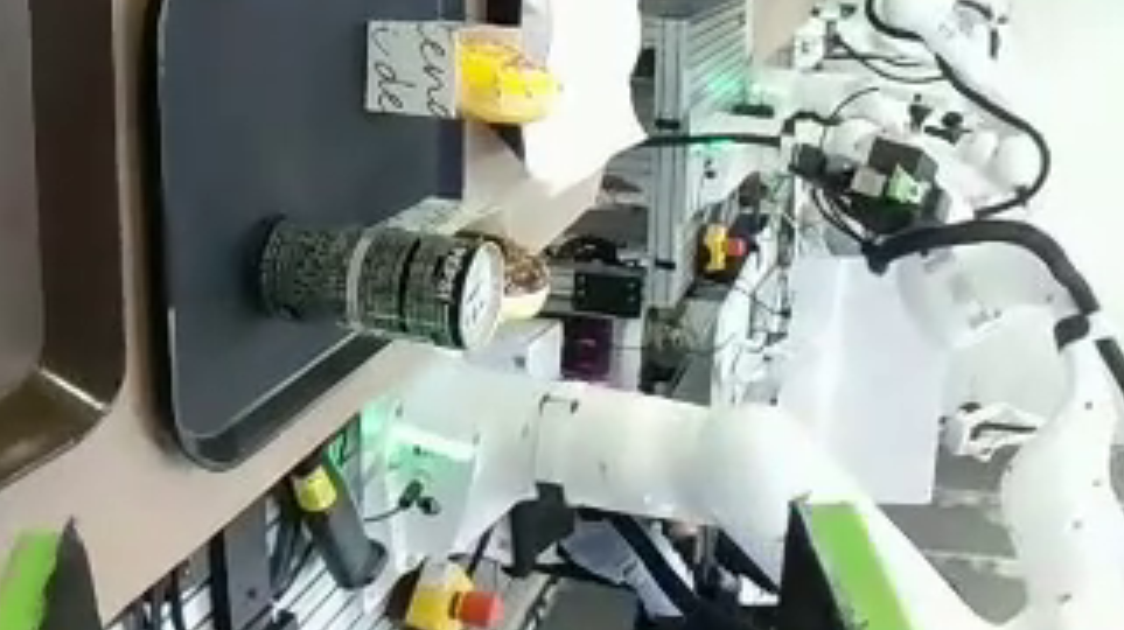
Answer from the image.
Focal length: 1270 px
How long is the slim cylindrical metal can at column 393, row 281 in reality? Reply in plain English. I'd put the slim cylindrical metal can at column 393, row 281 at 4.6in.
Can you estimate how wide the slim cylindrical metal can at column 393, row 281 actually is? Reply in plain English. I'd put it at 2.0in.
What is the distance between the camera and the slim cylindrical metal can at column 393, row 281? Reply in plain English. Close to 22.5in.
